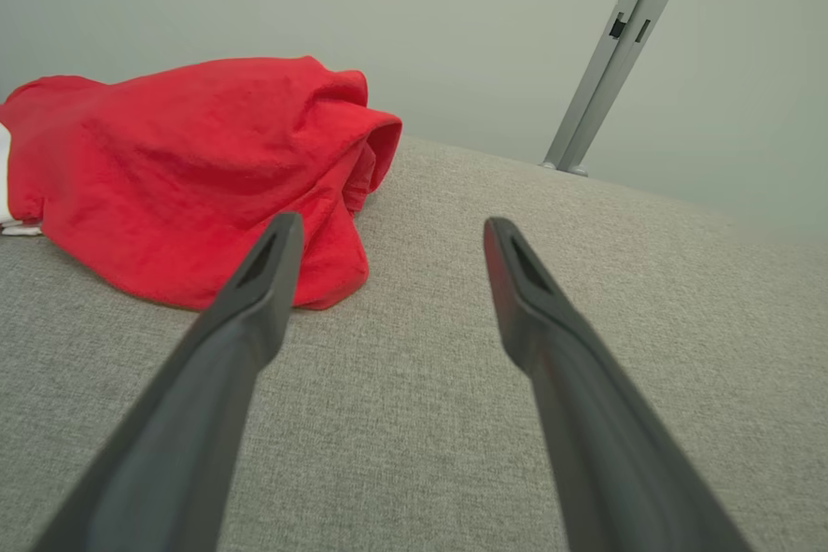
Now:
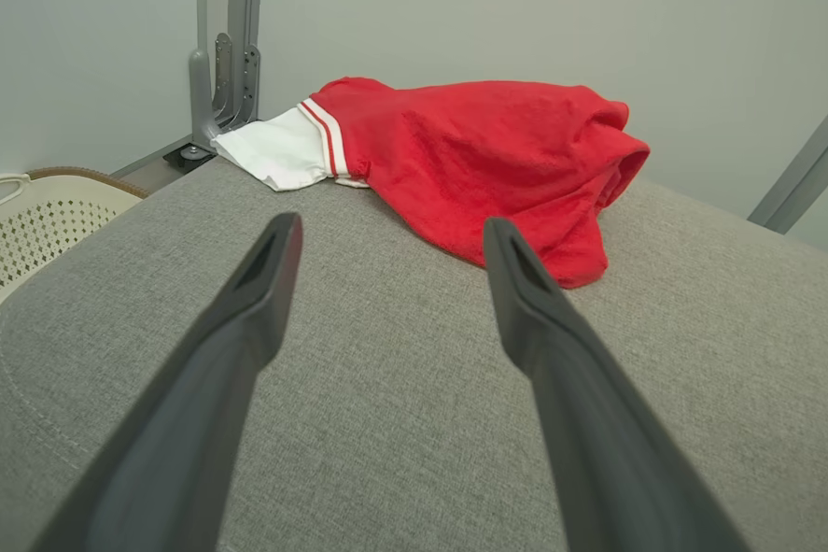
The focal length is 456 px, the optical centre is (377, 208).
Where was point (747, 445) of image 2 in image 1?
[529, 454]
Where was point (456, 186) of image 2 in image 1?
[168, 208]
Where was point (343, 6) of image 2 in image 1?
out of view
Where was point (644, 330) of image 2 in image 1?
[413, 338]
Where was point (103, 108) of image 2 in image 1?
out of view
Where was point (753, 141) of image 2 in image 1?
[538, 82]
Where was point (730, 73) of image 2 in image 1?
[505, 17]
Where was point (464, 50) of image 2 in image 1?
[234, 23]
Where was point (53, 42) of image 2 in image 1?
out of view
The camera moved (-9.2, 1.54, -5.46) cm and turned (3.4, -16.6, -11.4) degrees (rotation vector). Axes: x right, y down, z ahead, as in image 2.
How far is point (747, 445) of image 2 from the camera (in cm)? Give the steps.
Match in image 1: (529, 454)
Lens distortion: too large to triangulate
Estimated depth ≈ 22.1 cm
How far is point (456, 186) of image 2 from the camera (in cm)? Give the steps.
Match in image 1: (168, 208)
Lens distortion: small
Corrected for the turn = (168, 208) rotated by (-3.4, 16.6, 11.4) degrees = (313, 209)
Parallax in x = 313 - 456 = -143 px
Pixels from centre = 313 - 377 = -64 px
Depth = (focal length * move right - pixels from centre * move ahead) / parallax = (456 * (-9.2) - (-64) * (-5.46)) / (-143) = (-4195.2 - 349.44) / (-143) = -4544.64 / (-143) = 31.8 cm
